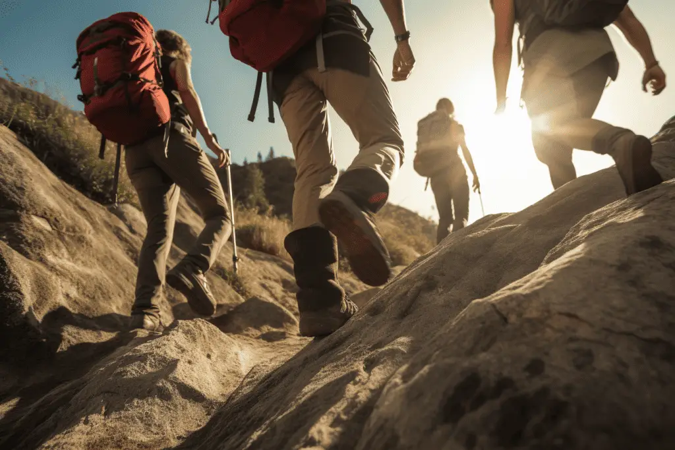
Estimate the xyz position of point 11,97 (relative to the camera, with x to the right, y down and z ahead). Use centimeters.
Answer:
(-417, -164, 515)

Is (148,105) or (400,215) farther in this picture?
(400,215)

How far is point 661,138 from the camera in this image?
241 cm

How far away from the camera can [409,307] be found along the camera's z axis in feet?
5.01

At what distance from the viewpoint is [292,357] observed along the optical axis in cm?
191

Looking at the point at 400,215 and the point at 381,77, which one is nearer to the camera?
the point at 381,77

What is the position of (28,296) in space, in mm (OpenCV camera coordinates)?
(-1830, 422, 2387)

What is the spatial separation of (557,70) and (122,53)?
2.81 m

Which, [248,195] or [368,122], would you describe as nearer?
[368,122]

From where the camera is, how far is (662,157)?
188cm

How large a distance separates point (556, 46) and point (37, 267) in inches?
134

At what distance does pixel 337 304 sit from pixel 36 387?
5.35ft

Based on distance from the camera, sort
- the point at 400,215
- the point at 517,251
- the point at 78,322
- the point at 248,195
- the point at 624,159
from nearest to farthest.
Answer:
the point at 624,159
the point at 517,251
the point at 78,322
the point at 248,195
the point at 400,215

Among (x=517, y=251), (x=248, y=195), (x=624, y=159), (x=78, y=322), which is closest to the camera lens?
(x=624, y=159)

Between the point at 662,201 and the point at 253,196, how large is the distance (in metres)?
13.4

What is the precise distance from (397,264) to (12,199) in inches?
294

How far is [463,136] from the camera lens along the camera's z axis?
5770 mm

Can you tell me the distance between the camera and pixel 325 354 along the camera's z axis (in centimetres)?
147

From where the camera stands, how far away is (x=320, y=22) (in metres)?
1.82

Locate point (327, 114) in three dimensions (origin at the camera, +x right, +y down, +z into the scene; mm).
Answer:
(-51, -558, 2029)

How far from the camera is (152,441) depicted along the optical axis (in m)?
1.35

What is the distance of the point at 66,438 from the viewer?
1.29m

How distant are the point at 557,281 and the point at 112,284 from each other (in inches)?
135
